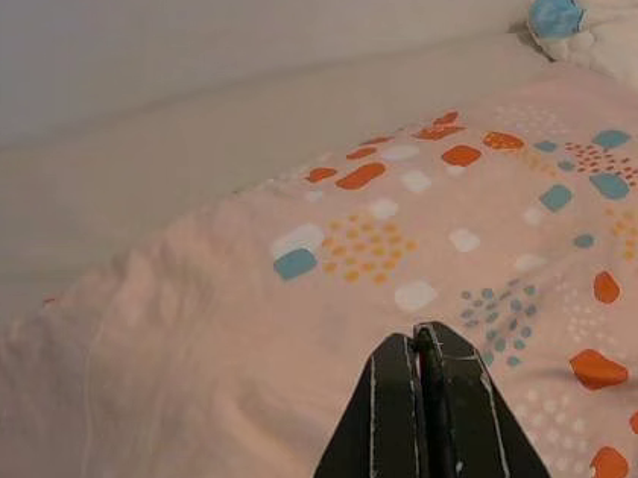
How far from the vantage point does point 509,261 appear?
1.219ft

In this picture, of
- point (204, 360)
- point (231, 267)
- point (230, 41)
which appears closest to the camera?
point (204, 360)

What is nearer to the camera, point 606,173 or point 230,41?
point 606,173

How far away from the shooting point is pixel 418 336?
102mm

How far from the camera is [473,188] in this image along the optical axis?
0.417m

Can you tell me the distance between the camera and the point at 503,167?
434 mm

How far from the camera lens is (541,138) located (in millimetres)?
471

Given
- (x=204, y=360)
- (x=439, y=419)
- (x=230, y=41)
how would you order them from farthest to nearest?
(x=230, y=41)
(x=204, y=360)
(x=439, y=419)

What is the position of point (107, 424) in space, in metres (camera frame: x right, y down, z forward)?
(-0.118, 0.105, 0.355)

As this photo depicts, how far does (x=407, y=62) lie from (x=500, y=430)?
0.867m

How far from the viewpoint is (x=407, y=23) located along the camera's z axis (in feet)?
2.921

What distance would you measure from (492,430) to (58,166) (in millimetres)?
816

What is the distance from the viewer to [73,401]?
37.5 cm

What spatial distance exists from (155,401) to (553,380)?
0.219 metres

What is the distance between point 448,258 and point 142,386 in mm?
193

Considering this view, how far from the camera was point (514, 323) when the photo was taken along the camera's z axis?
0.342 meters

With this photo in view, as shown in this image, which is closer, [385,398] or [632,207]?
[385,398]

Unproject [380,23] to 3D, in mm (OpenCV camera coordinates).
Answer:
(87, -296, 878)

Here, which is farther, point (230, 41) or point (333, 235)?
point (230, 41)

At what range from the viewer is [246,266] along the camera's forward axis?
1.279 ft

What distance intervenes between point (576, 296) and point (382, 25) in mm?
619

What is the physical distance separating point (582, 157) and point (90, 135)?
0.623 m

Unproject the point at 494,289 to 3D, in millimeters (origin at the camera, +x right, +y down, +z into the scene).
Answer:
(104, 30, 358)
